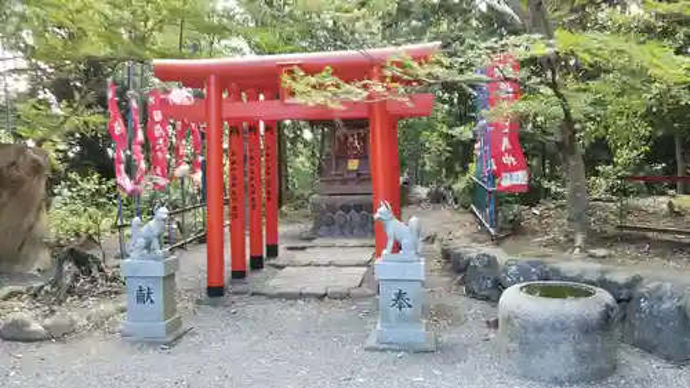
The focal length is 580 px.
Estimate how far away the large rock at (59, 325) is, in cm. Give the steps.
Endpoints: (47, 331), (74, 318)
Physical size: about 32.6 cm
Apparent size = sqrt((74 - 47)^2 + (331 - 318)^2) = 30 px
Depth = focal length * physical size / apparent size = 580 * 32.6 / 30 = 630.3 cm
